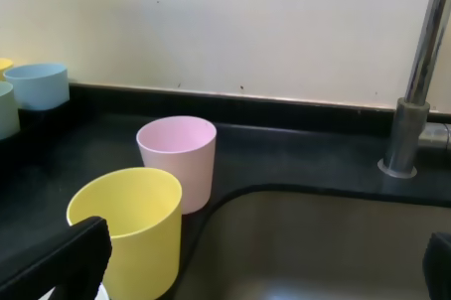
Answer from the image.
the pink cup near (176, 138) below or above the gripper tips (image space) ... above
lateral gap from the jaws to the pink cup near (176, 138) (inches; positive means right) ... -4
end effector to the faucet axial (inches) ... 11
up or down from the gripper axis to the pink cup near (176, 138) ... down
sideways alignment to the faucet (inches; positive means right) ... +7
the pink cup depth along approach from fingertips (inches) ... 9
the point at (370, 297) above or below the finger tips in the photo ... below
